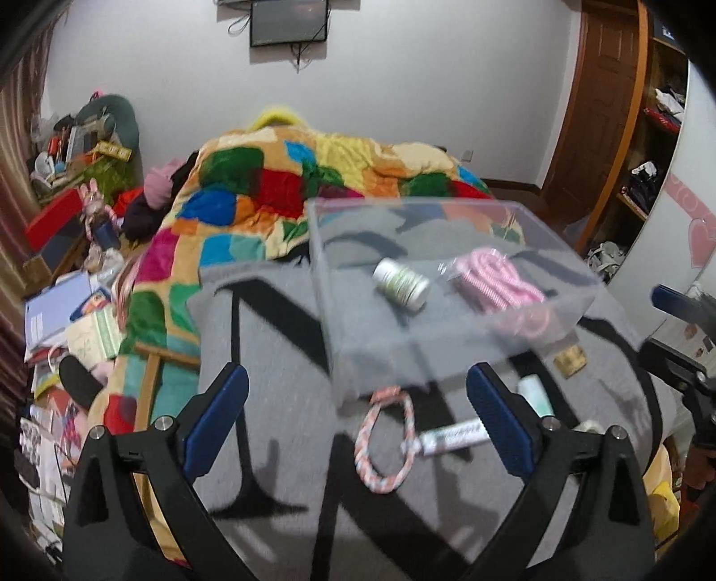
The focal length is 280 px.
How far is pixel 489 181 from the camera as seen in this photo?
6.437 ft

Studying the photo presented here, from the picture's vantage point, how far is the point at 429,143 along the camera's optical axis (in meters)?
1.646

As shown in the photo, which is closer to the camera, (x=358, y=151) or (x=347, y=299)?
(x=347, y=299)

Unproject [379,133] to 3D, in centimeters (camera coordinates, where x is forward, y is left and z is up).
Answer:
(153.6, -13.6, 98.0)

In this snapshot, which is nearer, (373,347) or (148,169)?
(373,347)

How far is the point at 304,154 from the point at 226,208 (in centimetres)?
27.4

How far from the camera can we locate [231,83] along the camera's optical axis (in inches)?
42.35

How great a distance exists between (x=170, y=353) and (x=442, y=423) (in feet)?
1.107

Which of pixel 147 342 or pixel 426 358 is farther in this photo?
pixel 147 342

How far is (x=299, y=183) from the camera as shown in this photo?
0.639 metres

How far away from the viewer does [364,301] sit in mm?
257

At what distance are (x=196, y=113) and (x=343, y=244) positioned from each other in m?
1.566

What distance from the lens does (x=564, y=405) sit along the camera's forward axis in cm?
17.4

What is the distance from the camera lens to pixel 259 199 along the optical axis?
587mm

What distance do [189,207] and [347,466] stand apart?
0.610 m

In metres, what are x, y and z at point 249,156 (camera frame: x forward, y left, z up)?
(0.559, 0.255, 0.311)

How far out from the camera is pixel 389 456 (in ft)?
0.512

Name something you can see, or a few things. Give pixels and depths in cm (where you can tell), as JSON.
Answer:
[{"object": "white tube", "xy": [454, 436], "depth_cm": 15.4}, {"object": "clear plastic bin", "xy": [340, 277]}, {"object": "pale green bottle", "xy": [535, 396], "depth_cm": 17.2}, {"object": "bagged pink rope", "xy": [497, 279]}, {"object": "wooden wardrobe", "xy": [627, 134]}, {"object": "patchwork quilt", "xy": [278, 188], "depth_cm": 60.5}]
